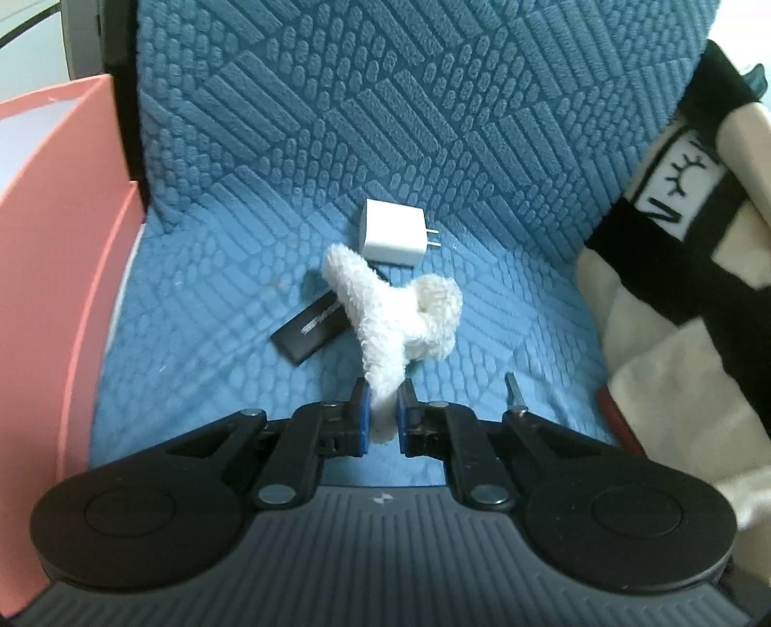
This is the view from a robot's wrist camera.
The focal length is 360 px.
Question: Would the white charger plug go between two walls 100 mm apart? Yes or no?
Answer: Yes.

Question: camera to the white charger plug distance pls
Answer: 235 mm.

Question: distance from camera to the blue quilted seat?
Answer: 199 mm.

